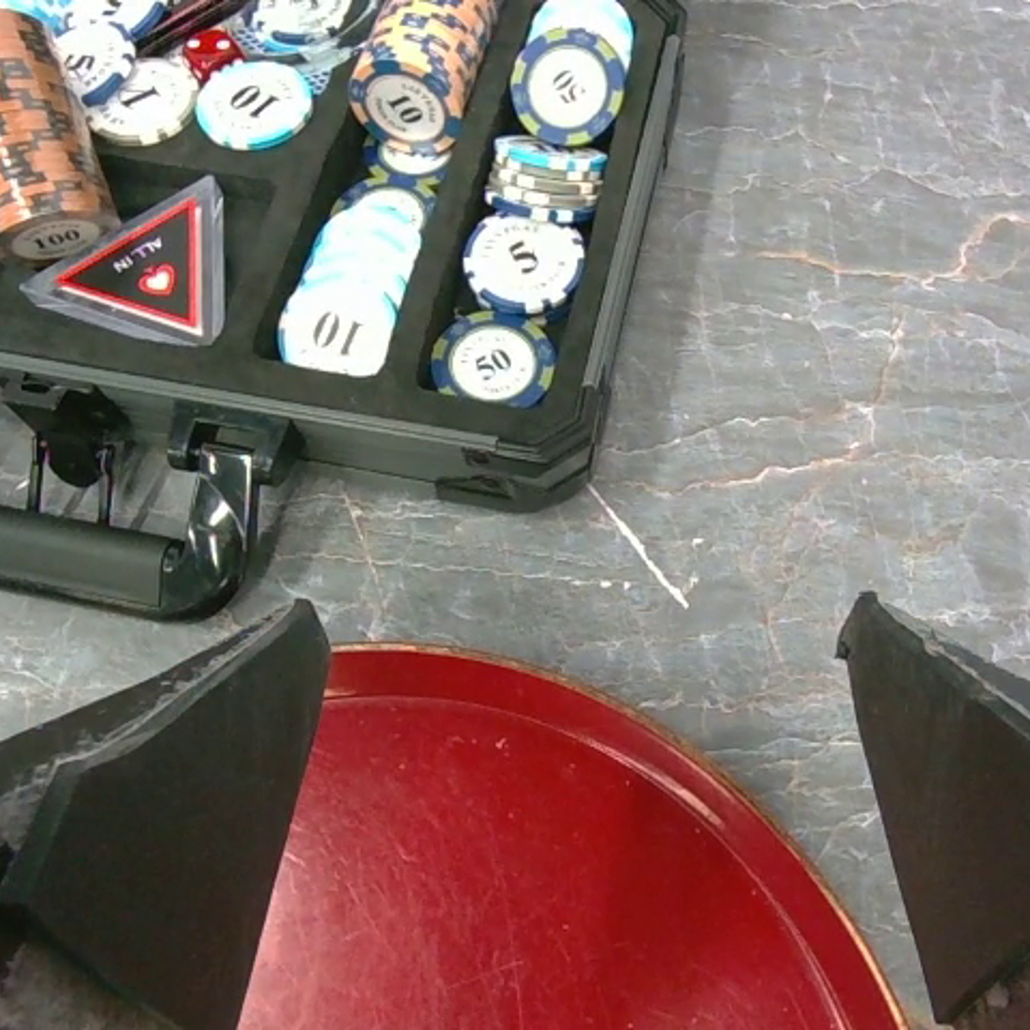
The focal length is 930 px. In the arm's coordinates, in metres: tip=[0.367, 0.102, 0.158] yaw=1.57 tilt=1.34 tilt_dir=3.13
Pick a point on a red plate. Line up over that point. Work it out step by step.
Red plate: at (539, 878)
Spot straight below the gripper: (580, 780)
Offset right in the picture ≈ -0.012 m
Offset up in the picture ≈ -0.028 m
Picture right, in the arm's axes = (cos(yaw), sin(yaw)) = (cos(1.57), sin(1.57)) = (0.001, 1.000)
Picture up, in the arm's axes = (-sin(yaw), cos(yaw)) = (-1.000, 0.001)
Move = offset right × picture right + offset up × picture up = -0.012 × (0.001, 1.000) + (-0.028) × (-1.000, 0.001) = (0.028, -0.012) m
Goal = tip + move = (0.367, 0.102) + (0.028, -0.012) = (0.395, 0.090) m
Distance to move = √(0.028² + (-0.012)²) = 0.030 m
Lined up already (within 0.02 m)? 0.030 ≥ 0.02, so no
